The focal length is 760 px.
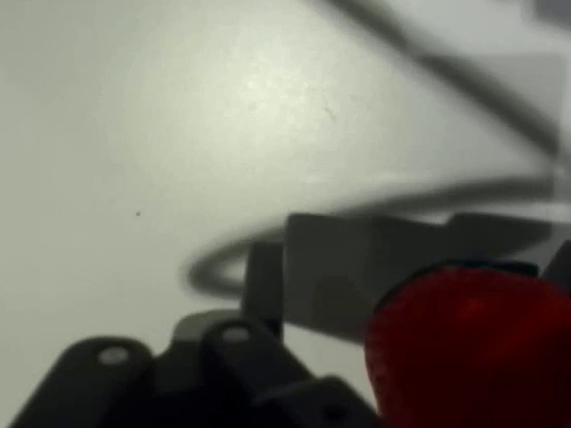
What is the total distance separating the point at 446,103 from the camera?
16.7 centimetres

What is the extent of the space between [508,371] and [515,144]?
0.172ft

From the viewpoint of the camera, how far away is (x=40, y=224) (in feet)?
0.65

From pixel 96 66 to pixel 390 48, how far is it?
7.1 cm

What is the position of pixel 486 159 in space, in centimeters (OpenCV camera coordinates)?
(4.5, -1.2, 16.8)

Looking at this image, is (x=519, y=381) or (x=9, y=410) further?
(x=9, y=410)

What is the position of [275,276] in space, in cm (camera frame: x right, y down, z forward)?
(-0.2, 1.2, 14.5)

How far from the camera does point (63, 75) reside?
0.611 ft

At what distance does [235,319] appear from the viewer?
0.411 ft

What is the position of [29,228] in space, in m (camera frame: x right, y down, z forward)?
(-0.067, 0.004, 0.199)

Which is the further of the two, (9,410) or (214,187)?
(9,410)

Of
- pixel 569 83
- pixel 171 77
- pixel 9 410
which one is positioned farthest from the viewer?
pixel 9 410

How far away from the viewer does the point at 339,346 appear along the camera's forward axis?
18.8 centimetres

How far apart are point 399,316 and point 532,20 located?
0.07 metres

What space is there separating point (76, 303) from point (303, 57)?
0.09 metres

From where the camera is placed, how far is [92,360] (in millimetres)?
113

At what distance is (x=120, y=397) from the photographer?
0.11 meters

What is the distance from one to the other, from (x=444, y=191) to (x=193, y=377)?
0.260 feet

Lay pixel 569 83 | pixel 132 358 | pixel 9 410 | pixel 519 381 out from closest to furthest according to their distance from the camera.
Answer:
1. pixel 132 358
2. pixel 519 381
3. pixel 569 83
4. pixel 9 410

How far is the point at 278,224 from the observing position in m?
0.18

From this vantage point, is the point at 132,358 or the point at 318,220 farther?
the point at 318,220

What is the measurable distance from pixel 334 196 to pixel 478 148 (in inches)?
1.36

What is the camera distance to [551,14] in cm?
15.7
